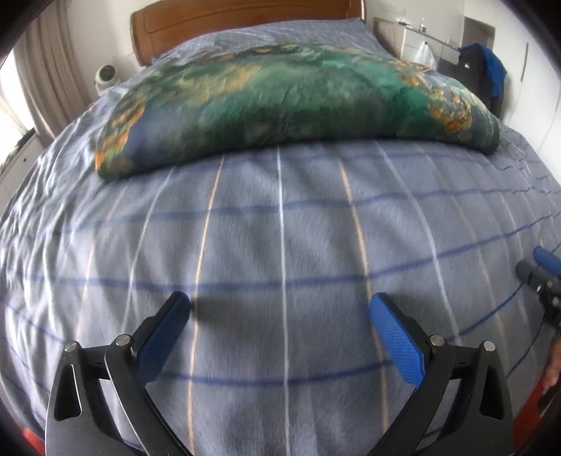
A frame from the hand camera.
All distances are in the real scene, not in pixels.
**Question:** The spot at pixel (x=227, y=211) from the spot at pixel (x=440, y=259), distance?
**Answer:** It's about 13.9 centimeters.

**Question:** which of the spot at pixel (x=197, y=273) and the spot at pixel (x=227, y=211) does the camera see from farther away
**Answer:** It's the spot at pixel (x=227, y=211).

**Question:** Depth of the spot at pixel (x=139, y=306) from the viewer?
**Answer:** 10.2 centimeters or so.

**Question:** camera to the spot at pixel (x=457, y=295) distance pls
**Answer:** Estimated at 9.0 centimeters.

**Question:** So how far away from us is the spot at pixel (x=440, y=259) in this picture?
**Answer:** It's roughly 10.4 centimeters from the lens.

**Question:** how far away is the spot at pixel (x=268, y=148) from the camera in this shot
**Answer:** It's 17.2 centimeters away.

